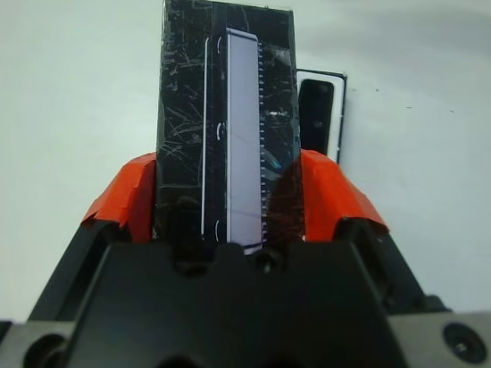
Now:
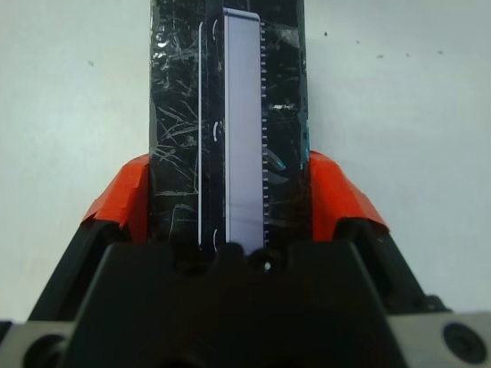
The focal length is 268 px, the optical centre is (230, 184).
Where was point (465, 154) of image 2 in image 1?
[452, 165]
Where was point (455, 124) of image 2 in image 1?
[451, 147]
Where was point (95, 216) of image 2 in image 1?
on the gripper
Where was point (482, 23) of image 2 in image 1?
out of view
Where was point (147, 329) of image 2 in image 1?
on the gripper
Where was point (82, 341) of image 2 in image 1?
on the gripper
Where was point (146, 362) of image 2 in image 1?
on the gripper
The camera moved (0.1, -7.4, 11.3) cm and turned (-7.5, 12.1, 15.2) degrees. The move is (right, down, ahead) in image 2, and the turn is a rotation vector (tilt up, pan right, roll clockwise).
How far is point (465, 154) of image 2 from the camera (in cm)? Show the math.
In image 1: (452, 165)
Lens distortion: small
Corrected for the turn = (452, 165) rotated by (7.5, -12.1, -15.2) degrees = (360, 89)
Parallax in x = 360 - 465 = -105 px
Pixels from centre = 360 - 230 = 130 px
Depth = (focal length * move right - pixels from centre * move ahead) / parallax = (268 * 0.1 - 130 * 11.3) / (-105) = (26.8 - 1469) / (-105) = -1442.2 / (-105) = 13.7 cm
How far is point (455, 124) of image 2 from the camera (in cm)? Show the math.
In image 1: (451, 147)
Lens distortion: small
Corrected for the turn = (451, 147) rotated by (7.5, -12.1, -15.2) degrees = (356, 73)
Parallax in x = 356 - 455 = -99 px
Pixels from centre = 356 - 230 = 126 px
Depth = (focal length * move right - pixels from centre * move ahead) / parallax = (268 * 0.1 - 126 * 11.3) / (-99) = (26.8 - 1423.8) / (-99) = -1397 / (-99) = 14.1 cm
